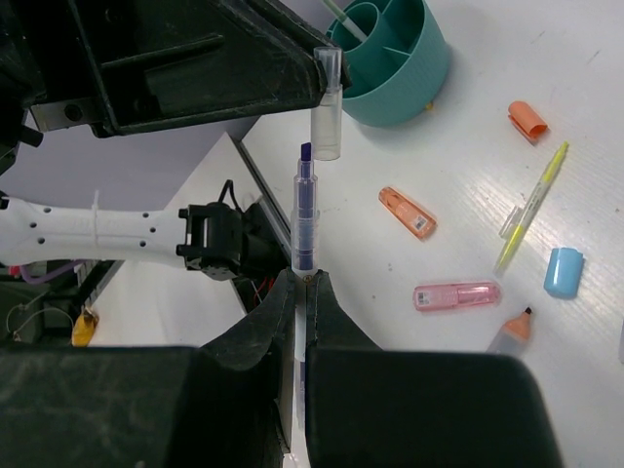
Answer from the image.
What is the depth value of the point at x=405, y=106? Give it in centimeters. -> 44.5 centimeters
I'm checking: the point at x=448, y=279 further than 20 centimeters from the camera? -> yes
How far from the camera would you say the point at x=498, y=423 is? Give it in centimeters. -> 2.9 centimeters
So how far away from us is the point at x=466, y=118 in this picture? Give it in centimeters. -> 44.1 centimeters
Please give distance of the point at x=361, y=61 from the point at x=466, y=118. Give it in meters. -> 0.138 meters
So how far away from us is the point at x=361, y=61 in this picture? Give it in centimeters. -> 43.0 centimeters
